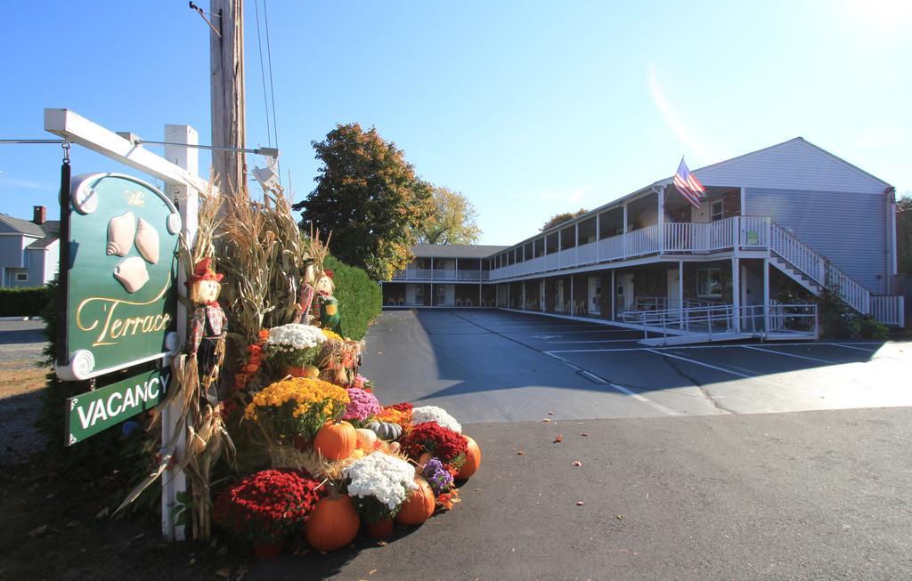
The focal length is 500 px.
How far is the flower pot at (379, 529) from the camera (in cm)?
326.2
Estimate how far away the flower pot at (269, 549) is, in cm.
298.8
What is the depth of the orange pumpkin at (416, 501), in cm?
340.4
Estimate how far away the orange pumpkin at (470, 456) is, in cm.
422.7
